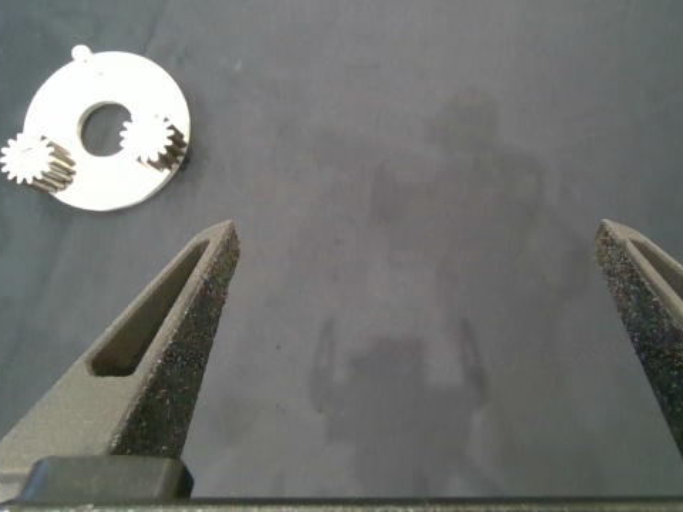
**The spot at column 631, row 23 — depth? Roughly is fine. Don't use digits.**
fifteen inches

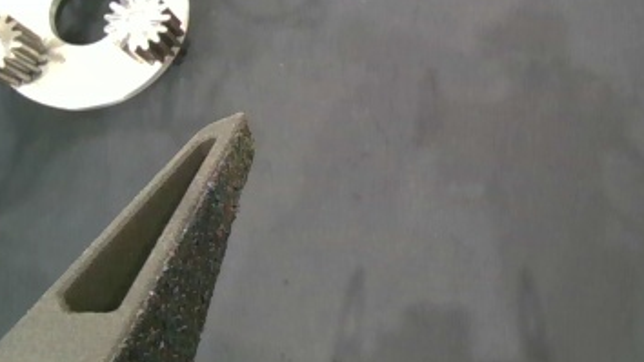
**The disc at column 80, row 77 — depth? Roughly is fine. Don't use digits.**
seventeen inches

